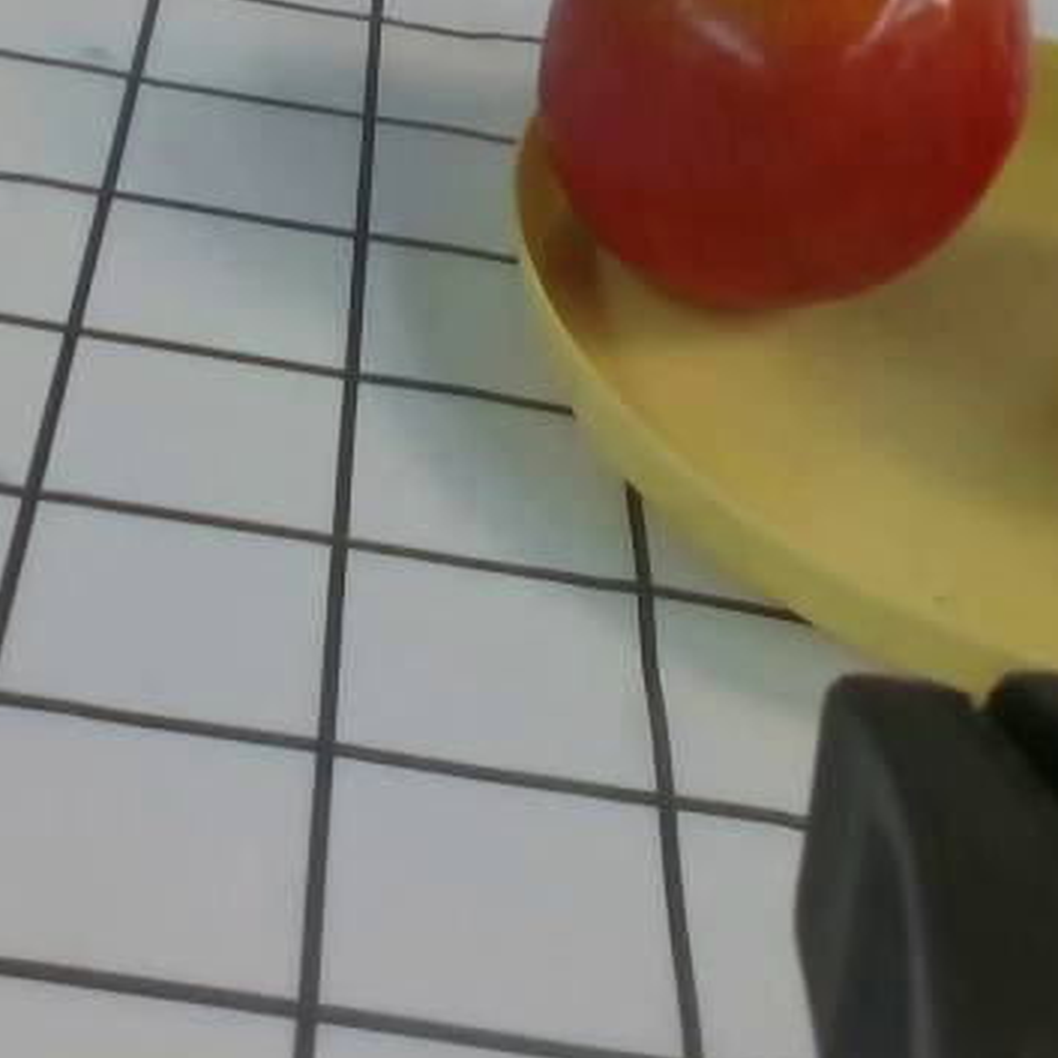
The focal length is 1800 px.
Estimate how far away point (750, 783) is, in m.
0.258
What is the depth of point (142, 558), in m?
0.273
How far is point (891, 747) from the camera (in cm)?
10.0
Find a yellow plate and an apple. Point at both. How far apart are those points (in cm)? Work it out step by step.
Yellow plate: pixel (885, 472), depth: about 30.8 cm
Apple: pixel (786, 13), depth: about 27.9 cm
Gap across the image: about 7.5 cm
Depth gap = 30.8 - 27.9 = 2.9 cm
Distance = sqrt(gap across the image^2 + depth gap^2) = sqrt(7.5^2 + 2.9^2) = 8.0 cm
